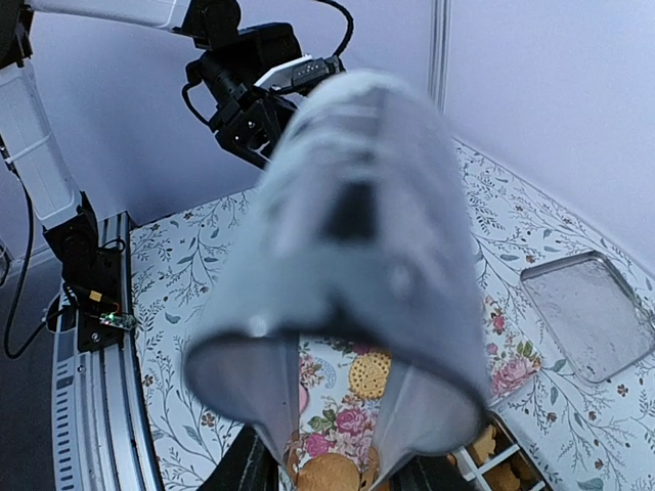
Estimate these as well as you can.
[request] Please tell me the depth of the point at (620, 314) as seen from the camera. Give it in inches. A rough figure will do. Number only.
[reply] 14
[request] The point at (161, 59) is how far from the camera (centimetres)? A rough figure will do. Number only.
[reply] 48
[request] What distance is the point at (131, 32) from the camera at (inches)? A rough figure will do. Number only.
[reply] 17
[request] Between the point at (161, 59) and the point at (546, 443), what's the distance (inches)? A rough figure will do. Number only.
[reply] 29
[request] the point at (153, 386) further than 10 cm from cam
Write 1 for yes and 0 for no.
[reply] 1
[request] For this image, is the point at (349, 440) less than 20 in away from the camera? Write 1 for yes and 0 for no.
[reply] 1
